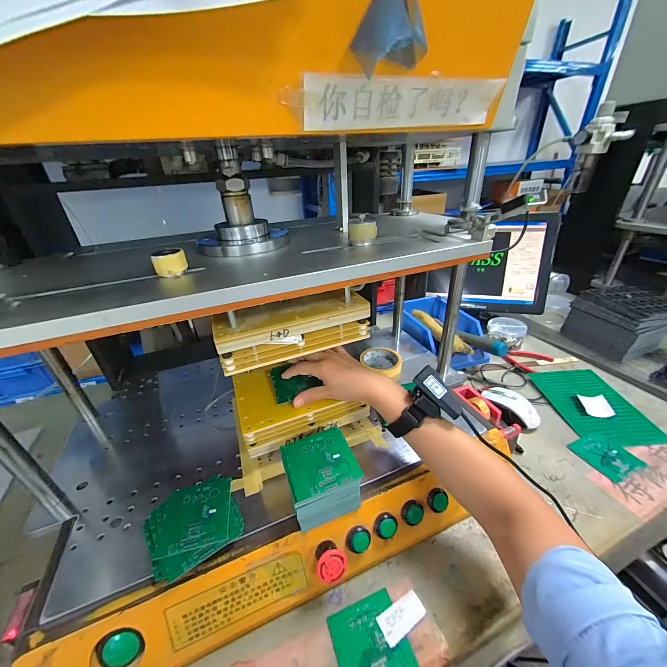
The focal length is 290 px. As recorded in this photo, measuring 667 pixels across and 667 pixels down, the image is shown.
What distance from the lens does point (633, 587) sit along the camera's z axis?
0.452 m

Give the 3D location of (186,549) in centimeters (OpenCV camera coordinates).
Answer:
(-17.0, 24.9, 33.4)

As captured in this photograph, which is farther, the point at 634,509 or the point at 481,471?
the point at 634,509

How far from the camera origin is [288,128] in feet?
0.864

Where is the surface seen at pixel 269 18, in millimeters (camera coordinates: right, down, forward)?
(-44, -217, 201)

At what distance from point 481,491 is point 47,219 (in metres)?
0.796

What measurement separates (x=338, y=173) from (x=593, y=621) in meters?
0.551

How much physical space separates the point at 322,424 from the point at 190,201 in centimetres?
82.4

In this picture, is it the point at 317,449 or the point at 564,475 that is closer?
the point at 317,449

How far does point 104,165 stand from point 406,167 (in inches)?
21.84

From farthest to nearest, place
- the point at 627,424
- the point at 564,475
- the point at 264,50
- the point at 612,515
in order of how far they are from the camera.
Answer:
the point at 627,424 → the point at 564,475 → the point at 612,515 → the point at 264,50

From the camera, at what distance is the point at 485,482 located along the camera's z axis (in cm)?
32.8

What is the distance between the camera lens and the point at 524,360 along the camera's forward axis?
769 mm

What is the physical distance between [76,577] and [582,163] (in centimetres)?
152.2

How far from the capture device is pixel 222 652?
0.342 meters

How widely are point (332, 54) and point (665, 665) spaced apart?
0.487 meters

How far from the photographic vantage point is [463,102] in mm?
300

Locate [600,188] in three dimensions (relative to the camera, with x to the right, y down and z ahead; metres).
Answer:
(0.859, -0.468, 0.942)

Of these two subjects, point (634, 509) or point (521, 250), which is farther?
point (521, 250)

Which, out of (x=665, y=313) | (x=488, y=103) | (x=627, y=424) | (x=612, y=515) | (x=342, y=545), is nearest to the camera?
(x=488, y=103)

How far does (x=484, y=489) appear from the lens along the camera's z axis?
1.078 ft

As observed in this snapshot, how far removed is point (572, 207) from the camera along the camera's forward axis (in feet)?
3.403

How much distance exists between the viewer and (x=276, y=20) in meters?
0.205
